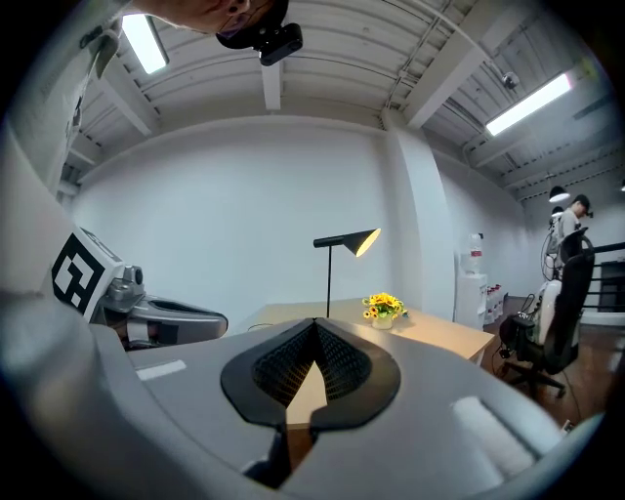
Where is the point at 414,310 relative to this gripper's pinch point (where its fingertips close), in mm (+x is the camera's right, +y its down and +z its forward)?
(648, 352, 685)

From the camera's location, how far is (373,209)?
1.35 metres

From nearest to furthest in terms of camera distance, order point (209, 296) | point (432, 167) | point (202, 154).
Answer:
point (209, 296)
point (202, 154)
point (432, 167)

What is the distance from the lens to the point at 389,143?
4.591ft

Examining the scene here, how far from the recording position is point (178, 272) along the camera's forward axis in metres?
1.02

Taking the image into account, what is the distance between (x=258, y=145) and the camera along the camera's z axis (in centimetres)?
124.7

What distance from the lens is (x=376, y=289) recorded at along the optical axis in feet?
4.18

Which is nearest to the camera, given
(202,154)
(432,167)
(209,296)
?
(209,296)

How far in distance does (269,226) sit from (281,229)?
109 mm

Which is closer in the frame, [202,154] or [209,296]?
[209,296]

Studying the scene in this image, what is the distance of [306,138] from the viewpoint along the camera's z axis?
4.368 ft

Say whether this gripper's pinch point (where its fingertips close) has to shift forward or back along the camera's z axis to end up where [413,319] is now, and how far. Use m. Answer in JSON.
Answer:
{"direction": "forward", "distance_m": 0.552}

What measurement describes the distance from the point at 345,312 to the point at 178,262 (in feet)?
4.70

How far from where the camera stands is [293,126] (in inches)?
52.33

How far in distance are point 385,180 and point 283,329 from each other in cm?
172.5

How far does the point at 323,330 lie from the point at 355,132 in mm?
2004

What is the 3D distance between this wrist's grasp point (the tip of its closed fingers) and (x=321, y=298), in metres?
1.15

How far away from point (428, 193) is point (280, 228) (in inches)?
57.46

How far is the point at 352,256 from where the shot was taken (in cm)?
126.7

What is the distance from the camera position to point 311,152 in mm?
1317

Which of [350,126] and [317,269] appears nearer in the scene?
[317,269]

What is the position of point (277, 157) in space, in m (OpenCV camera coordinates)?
(-0.344, -0.849, 1.261)

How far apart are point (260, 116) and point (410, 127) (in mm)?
1749

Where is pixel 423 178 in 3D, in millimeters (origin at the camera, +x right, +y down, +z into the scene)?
(1116, -700, 1224)

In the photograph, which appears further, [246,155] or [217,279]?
[246,155]

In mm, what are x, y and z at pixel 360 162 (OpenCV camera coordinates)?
(494, -886, 1393)

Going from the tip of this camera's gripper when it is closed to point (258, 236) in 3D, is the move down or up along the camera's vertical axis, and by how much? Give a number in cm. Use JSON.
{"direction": "up", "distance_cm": 13.4}
